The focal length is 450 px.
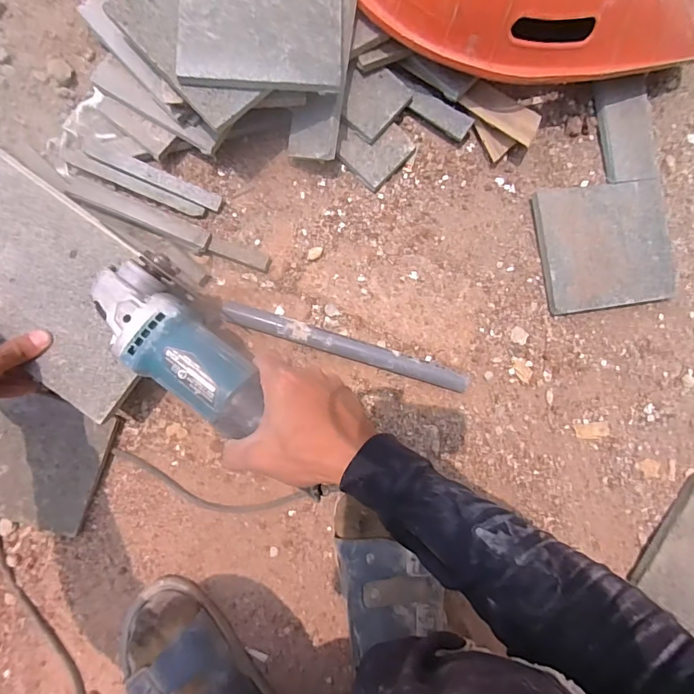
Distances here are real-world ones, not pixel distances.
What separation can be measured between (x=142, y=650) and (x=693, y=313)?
70.3 cm

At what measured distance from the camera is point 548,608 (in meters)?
0.243

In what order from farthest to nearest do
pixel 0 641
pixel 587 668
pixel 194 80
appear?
pixel 0 641, pixel 194 80, pixel 587 668

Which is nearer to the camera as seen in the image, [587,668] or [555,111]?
[587,668]

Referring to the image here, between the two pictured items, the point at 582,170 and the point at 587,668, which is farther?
the point at 582,170

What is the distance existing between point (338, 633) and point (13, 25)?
0.727m

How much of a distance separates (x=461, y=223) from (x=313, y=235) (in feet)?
0.555

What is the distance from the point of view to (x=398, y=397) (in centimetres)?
50.5

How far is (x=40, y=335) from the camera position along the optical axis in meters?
0.421

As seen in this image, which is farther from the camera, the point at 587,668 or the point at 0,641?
the point at 0,641

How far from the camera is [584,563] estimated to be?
0.262 meters

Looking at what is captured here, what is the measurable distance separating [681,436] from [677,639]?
14.55 inches

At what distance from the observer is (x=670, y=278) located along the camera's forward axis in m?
0.510

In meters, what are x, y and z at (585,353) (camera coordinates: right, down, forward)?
(0.274, 0.007, 0.521)

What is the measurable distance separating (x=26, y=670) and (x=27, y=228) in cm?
46.5

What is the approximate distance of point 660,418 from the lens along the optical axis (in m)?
0.527

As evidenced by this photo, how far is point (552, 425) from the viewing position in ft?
1.675

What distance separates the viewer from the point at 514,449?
507mm

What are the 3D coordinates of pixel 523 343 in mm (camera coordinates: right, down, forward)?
(199, -4, 510)

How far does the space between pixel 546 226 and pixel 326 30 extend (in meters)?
0.299

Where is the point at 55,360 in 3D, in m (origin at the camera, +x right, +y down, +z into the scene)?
(-0.274, 0.012, 0.426)

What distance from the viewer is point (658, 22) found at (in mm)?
452

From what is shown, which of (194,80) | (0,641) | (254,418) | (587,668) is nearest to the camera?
(587,668)
